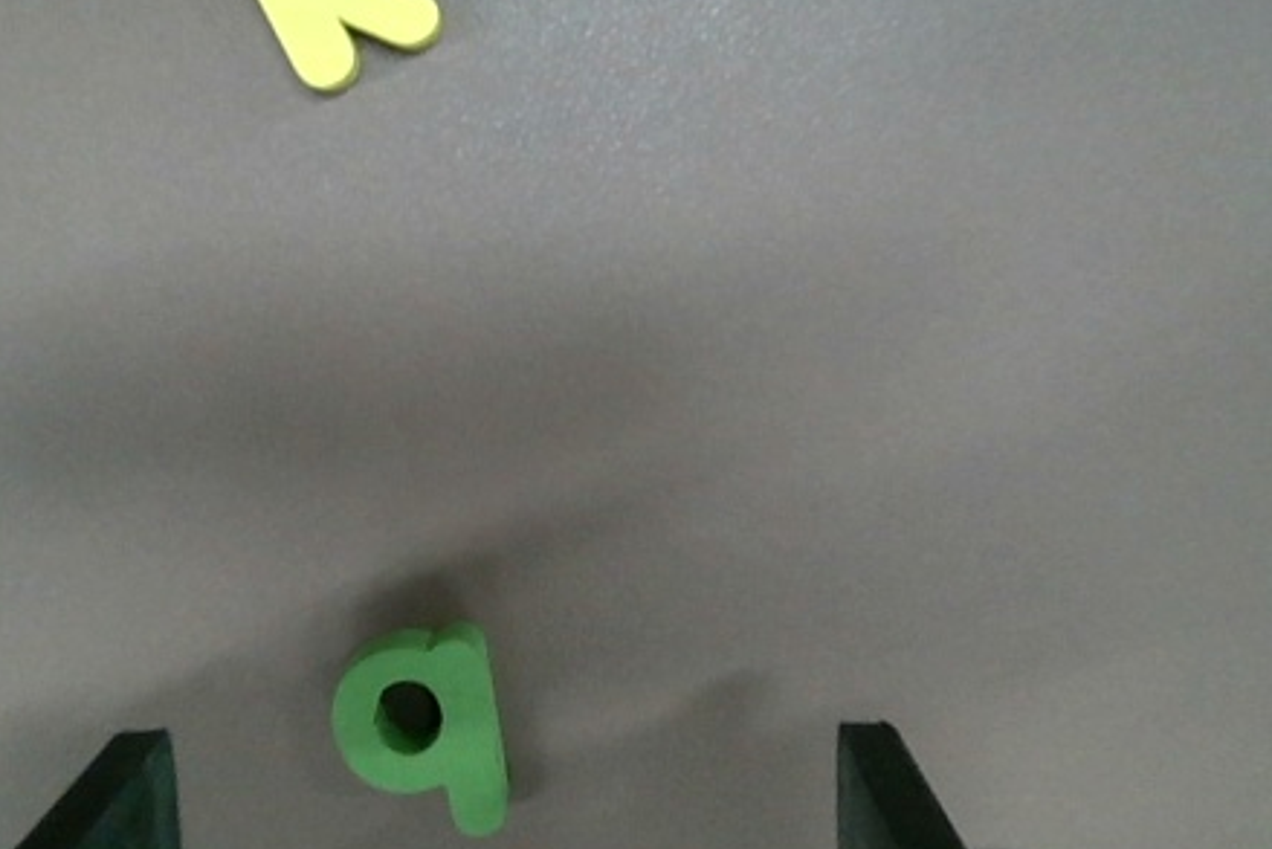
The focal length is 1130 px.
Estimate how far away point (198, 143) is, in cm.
16.5
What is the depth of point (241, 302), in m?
0.168
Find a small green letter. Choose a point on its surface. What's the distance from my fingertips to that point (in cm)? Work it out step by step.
Where the fingertips would meet: pixel (508, 746), depth ≈ 16.4 cm
Small green letter: pixel (398, 740), depth ≈ 17.4 cm
Forward = object depth − fingertip depth = 17.4 − 16.4 = 1.0 cm
Right of the fingertips ≈ -1.8 cm
Down from the fingertips ≈ 0.3 cm
Total distance = √(forward² + right² + down²) = √(1.0² + (-1.8)² + 0.3²) = 2.1 cm
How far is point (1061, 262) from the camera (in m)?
0.175
